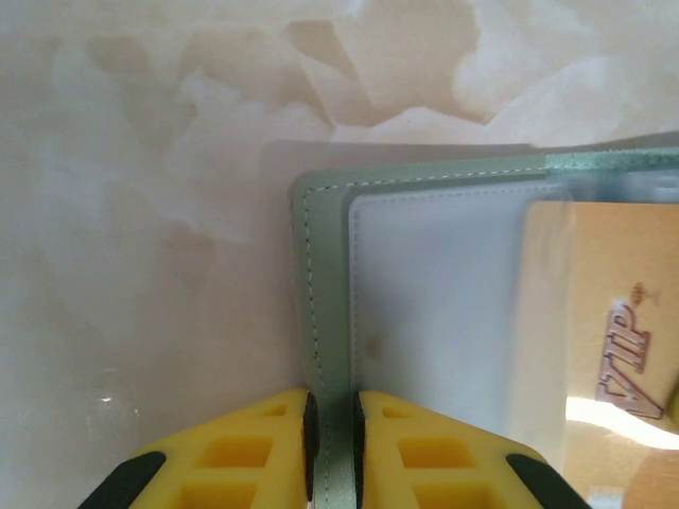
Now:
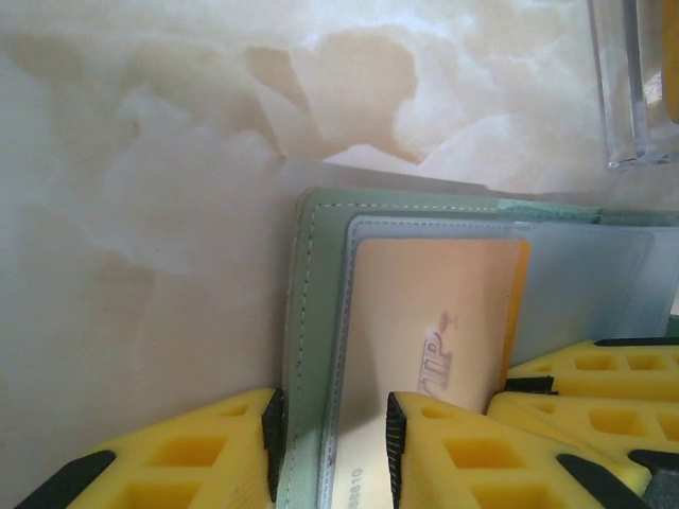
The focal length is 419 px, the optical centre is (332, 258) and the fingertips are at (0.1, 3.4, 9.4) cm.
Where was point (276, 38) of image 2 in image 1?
[318, 9]
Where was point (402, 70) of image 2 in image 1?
[460, 23]
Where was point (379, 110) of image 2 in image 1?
[435, 69]
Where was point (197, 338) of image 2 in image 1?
[257, 305]
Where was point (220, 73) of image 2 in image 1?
[265, 51]
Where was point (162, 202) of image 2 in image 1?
[219, 175]
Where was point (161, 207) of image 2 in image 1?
[218, 180]
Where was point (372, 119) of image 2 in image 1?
[428, 79]
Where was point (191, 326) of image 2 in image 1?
[251, 292]
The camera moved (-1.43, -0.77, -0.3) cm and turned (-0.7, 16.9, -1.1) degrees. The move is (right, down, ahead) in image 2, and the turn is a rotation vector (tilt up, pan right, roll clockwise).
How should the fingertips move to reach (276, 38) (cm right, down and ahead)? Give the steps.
In image 1: (318, 9)
Lens distortion: small
Without the rotation = (318, 9) rotated by (0.7, -16.9, 1.1) degrees = (194, -13)
Shift in x = 194 - 276 = -82 px
Pixels from centre = 194 - 332 = -138 px
Depth = (focal length × move right - pixels from centre × move ahead) / shift = (419 × (-1.43) - (-138) × (-0.3)) / (-82) = (-599.17 - 41.4) / (-82) = -640.57 / (-82) = 7.8 cm
Right of the camera = (x - centre x) × depth / focal length = (276 - 332) × 7.8 / 419 = -1.0 cm
Down from the camera = (y - centre y) × depth / focal length = (38 - 258) × 7.8 / 419 = -4.1 cm
Offset = (right, down, depth) - fingertips = (-1.0, -4.1, 7.8) - (0.1, 3.4, 9.4) = (-1.1, -7.5, -1.6) cm
Between the fingers? no
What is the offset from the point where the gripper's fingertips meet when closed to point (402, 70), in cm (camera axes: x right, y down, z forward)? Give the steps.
In image 1: (460, 23)
Lens distortion: small
Without the rotation = (460, 23) rotated by (0.7, -16.9, 1.1) degrees = (337, 28)
Shift in x = 337 - 402 = -65 px
Pixels from centre = 337 - 332 = 5 px
Depth = (focal length × move right - pixels from centre × move ahead) / shift = (419 × (-1.43) - 5 × (-0.3)) / (-65) = (-599.17 - (-1.5)) / (-65) = -597.67 / (-65) = 9.2 cm
Right of the camera = (x - centre x) × depth / focal length = (402 - 332) × 9.2 / 419 = 1.5 cm
Down from the camera = (y - centre y) × depth / focal length = (70 - 258) × 9.2 / 419 = -4.1 cm
Offset = (right, down, depth) - fingertips = (1.5, -4.1, 9.2) - (0.1, 3.4, 9.4) = (1.4, -7.5, -0.2) cm
Between the fingers? no
